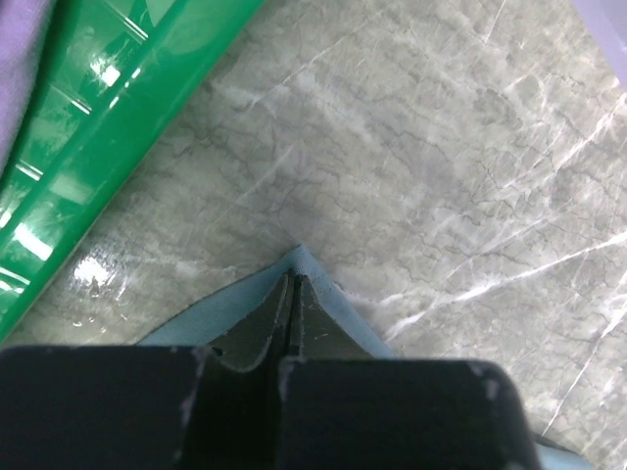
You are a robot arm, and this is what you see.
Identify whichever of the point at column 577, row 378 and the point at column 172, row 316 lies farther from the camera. the point at column 577, row 378
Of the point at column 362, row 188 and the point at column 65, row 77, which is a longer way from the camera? the point at column 362, row 188
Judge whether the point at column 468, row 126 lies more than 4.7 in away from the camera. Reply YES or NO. YES
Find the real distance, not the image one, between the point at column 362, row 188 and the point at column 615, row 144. about 5.4 in
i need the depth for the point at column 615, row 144 about 7.4 in
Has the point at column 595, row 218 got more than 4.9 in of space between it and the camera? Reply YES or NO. YES
